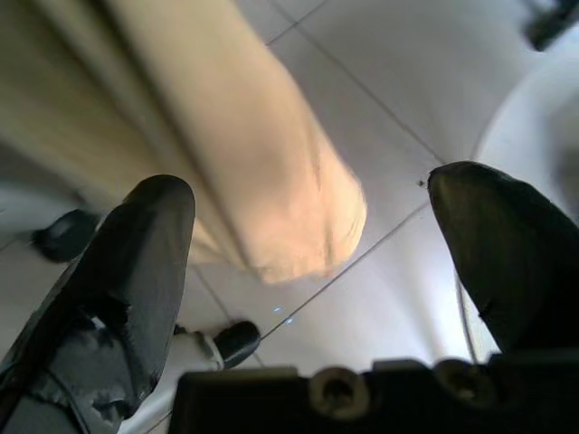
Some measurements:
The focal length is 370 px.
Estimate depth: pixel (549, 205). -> It's 7.2 centimeters away.
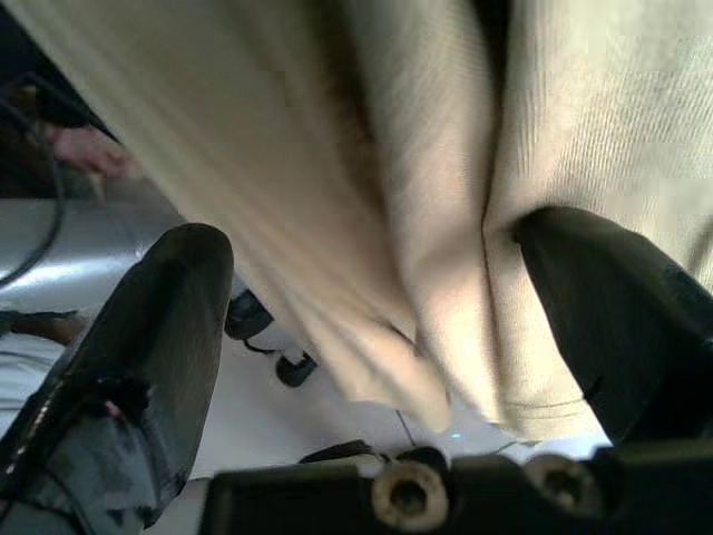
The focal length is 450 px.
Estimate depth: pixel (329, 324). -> It's 17.2 centimeters away.
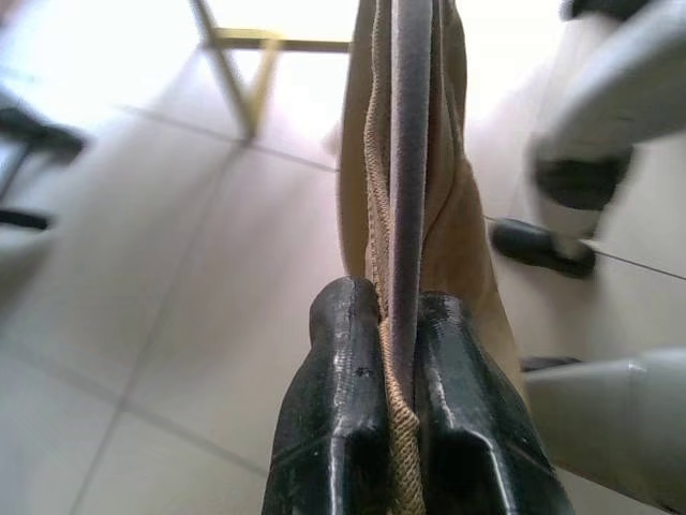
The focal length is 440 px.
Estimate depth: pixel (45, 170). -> It's 93.8 centimeters away.
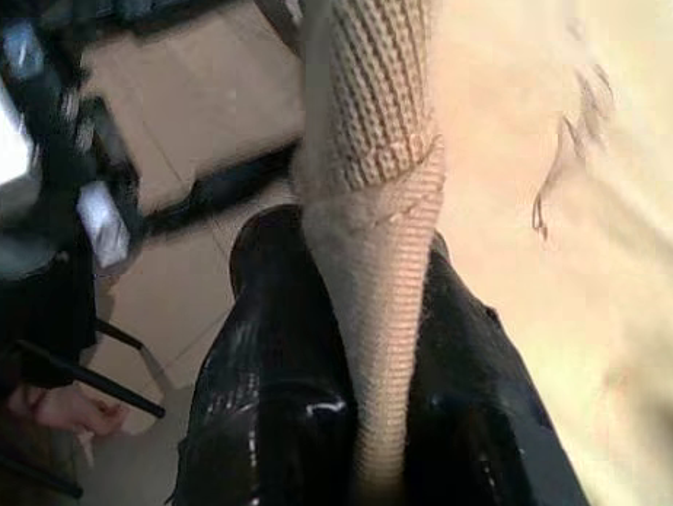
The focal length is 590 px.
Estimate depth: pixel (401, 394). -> It's 5.8 centimeters away.
